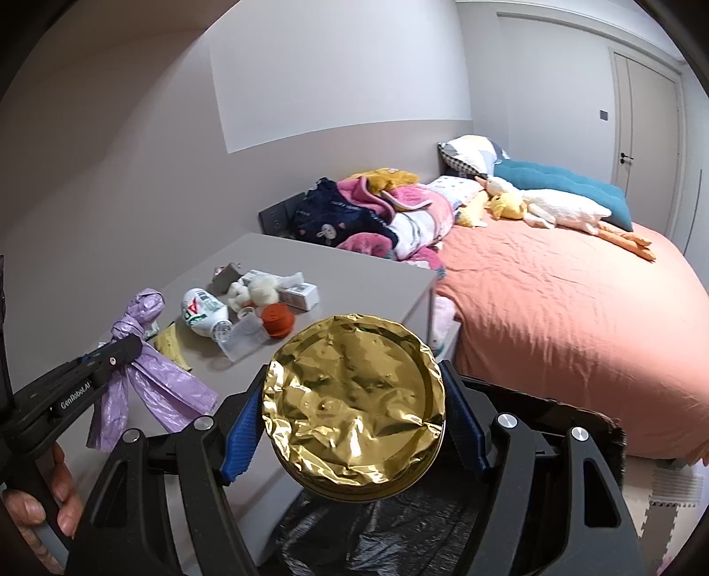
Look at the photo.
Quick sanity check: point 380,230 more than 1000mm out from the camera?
no
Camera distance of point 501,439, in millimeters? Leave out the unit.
66
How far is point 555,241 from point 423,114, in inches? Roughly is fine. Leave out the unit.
39
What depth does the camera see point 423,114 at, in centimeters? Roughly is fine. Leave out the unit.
128
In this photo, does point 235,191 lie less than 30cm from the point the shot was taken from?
no
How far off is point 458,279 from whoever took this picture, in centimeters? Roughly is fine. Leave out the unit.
84
